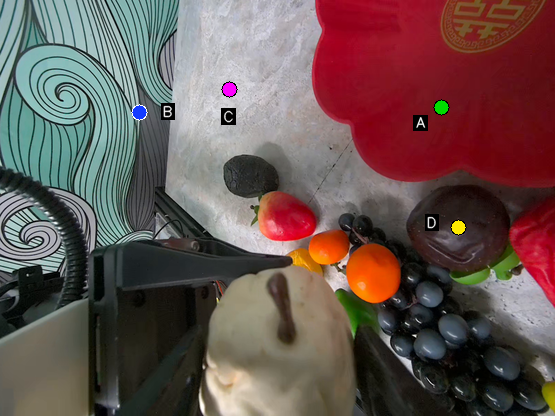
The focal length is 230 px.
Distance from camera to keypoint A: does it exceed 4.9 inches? Yes
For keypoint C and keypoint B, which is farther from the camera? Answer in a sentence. Out of keypoint C and keypoint B, the one further from the camera is keypoint B.
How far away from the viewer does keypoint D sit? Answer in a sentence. Seen from the camera, keypoint D lies at a depth of 5.9 inches.
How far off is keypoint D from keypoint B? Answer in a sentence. A straight line from keypoint B to keypoint D would be 25.5 inches long.
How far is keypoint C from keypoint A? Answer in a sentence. Measured in 3D, the distance from keypoint C to keypoint A is 12.4 inches.
